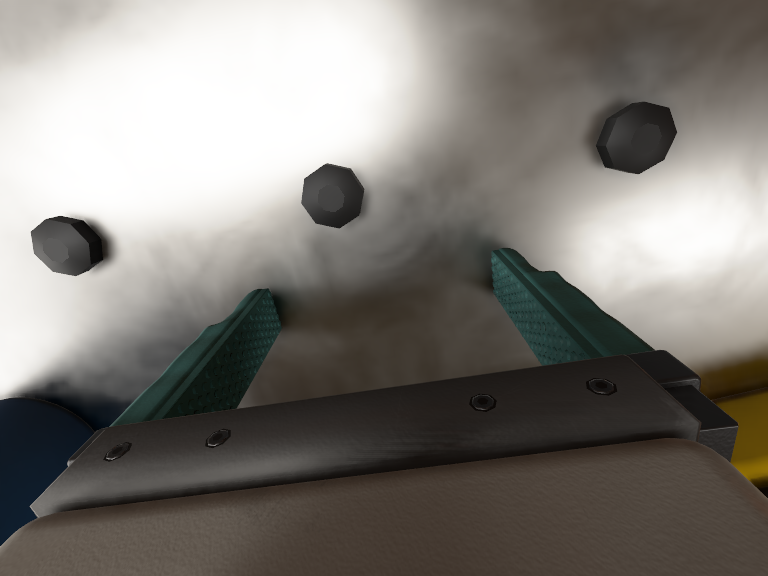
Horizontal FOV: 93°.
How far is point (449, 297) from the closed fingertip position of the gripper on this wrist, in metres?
0.035

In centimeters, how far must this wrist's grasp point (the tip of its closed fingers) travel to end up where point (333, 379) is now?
6.0

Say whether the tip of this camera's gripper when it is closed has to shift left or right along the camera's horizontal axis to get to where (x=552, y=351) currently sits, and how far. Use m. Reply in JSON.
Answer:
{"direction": "right", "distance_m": 0.053}

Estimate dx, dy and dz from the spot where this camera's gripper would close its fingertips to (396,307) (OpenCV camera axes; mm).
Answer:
(8, 8, 3)

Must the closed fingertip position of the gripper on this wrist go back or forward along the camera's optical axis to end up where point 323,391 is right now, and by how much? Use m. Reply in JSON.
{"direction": "forward", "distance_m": 0.024}

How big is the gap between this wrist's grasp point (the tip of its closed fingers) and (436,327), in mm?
35

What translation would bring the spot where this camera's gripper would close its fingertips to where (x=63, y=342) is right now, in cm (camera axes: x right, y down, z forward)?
(-17.3, 2.8, 1.4)

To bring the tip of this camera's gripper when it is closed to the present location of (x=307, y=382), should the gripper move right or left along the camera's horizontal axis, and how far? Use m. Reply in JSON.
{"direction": "left", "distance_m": 0.042}

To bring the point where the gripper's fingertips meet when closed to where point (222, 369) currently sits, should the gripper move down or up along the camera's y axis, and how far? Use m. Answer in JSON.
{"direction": "down", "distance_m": 0.027}

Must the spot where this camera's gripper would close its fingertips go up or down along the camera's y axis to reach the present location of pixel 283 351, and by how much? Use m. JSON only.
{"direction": "down", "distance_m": 0.033}

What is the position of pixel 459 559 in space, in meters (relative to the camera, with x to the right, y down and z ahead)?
(0.009, 0.031, 0.042)

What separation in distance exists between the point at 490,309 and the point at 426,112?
99 millimetres

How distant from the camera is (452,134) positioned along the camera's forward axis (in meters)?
0.158

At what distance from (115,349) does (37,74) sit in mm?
131

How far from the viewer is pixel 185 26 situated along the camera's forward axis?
14.4cm

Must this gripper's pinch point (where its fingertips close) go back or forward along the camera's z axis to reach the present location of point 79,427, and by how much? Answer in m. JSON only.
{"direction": "forward", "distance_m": 0.027}

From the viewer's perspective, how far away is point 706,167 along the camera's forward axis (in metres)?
0.161

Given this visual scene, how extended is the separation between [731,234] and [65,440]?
1.173 ft

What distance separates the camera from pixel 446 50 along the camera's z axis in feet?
0.480

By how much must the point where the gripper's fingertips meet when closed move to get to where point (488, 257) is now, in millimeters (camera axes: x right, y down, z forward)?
(52, -16, -7)
